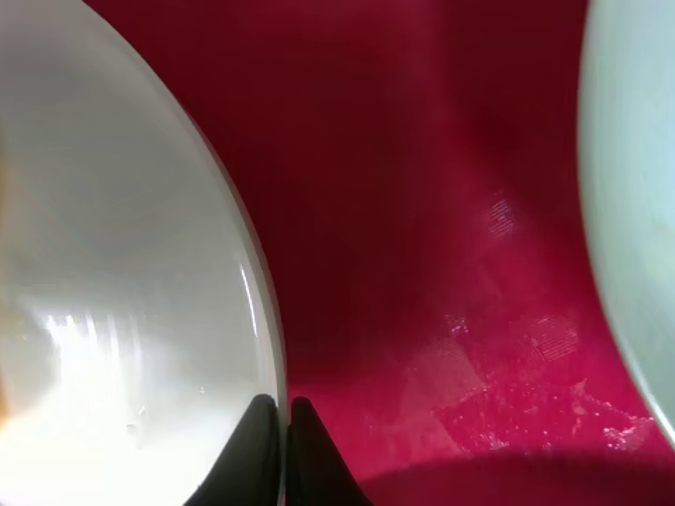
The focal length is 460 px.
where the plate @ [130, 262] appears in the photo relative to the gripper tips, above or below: Above.
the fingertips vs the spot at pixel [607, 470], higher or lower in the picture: Higher.
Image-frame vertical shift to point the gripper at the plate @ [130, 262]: Up.
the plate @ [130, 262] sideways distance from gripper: 4 centimetres left.
